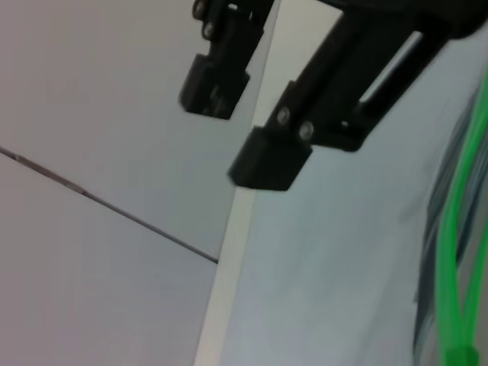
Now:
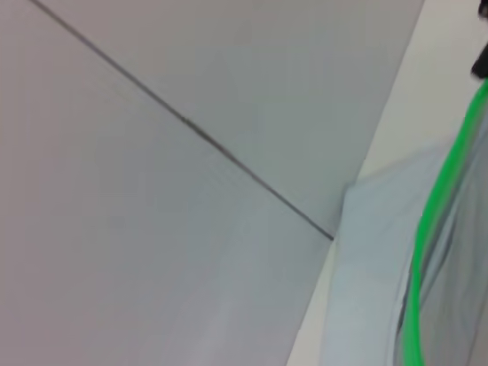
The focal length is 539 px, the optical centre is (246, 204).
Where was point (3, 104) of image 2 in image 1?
out of view
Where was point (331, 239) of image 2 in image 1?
[216, 262]
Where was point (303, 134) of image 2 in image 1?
[166, 152]
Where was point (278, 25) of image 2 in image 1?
[118, 34]
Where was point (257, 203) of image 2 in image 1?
[123, 238]
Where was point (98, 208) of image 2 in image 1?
out of view
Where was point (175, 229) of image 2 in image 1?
[22, 290]
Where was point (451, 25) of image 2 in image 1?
[308, 16]
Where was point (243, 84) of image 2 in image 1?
[86, 106]
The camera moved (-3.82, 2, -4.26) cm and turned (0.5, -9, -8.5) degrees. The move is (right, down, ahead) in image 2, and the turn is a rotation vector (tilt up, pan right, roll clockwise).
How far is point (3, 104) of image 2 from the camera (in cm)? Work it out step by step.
Match in image 1: out of view, so can't triangulate
Estimated depth ≈ 33.3 cm
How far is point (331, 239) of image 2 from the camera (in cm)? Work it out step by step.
Match in image 1: (216, 262)
Lens distortion: small
Corrected for the turn = (216, 262) rotated by (-0.5, 9, 8.5) degrees = (292, 268)
Shift in x = 292 − 331 = -39 px
Pixels from centre = 292 − 246 = 46 px
Depth = (focal length × move right − pixels from centre × move ahead) / shift = (539 × (-3.82) − 46 × (-4.26)) / (-39) = (-2058.98 − (-195.96)) / (-39) = -1863.02 / (-39) = 47.8 cm
